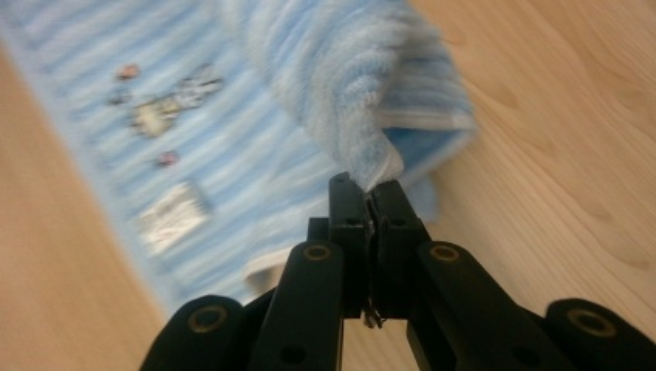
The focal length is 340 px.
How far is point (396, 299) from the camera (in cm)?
8.0
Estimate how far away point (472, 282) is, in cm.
6.3
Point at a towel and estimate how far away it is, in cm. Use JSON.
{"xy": [220, 101], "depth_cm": 20.7}
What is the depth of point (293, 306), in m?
0.06
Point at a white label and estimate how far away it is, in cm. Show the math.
Pixel: (177, 214)
Edges: (143, 237), (198, 198)
Size in pixels = √((198 − 143)² + (237 − 198)²) = 67 px
Actual size ≈ 4.0 cm
Distance from the camera = focal length × actual size ÷ size in pixels = 340 × 4.0 ÷ 67 = 20.3 cm
